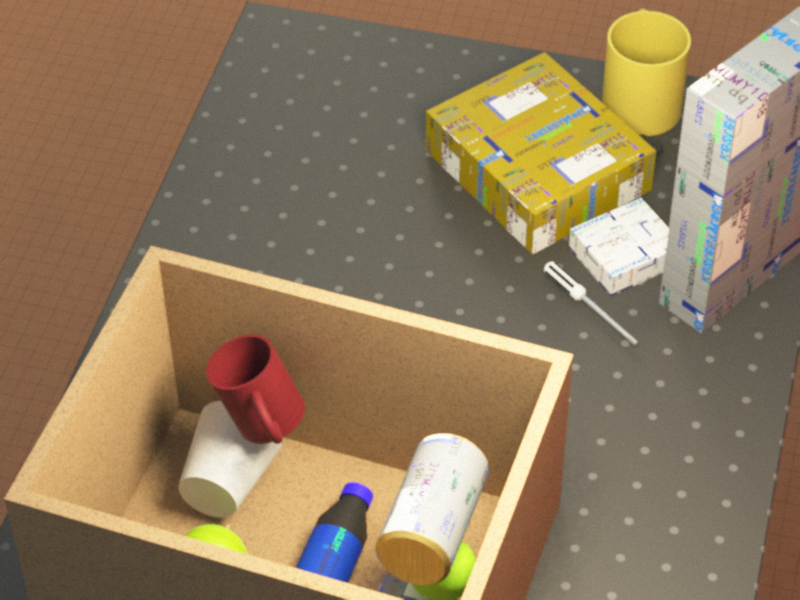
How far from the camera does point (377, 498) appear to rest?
1.985m

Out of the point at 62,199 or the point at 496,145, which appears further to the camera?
the point at 62,199

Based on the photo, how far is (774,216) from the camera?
2.089 meters

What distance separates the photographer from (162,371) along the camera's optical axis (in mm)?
1982

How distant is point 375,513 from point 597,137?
50.8 centimetres

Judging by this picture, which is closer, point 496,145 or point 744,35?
point 496,145

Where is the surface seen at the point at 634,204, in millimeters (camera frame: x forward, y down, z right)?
(2200, -101, 247)

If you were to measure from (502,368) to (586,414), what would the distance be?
9.32 inches

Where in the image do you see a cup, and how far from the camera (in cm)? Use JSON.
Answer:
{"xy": [222, 464], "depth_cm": 192.3}

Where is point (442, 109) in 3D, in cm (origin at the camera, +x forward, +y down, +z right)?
(225.4, -20.5, 4.6)

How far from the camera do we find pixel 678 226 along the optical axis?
2050 mm

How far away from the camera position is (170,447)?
6.649ft

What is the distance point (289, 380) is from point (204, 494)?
0.451ft

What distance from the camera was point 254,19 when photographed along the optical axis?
2445 millimetres

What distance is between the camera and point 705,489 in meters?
1.993

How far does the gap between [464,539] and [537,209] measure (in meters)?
0.385

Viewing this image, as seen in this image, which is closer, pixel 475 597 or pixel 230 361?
pixel 475 597

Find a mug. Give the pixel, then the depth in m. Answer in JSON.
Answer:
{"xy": [255, 389], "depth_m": 1.865}

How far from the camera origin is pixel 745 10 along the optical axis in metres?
3.386
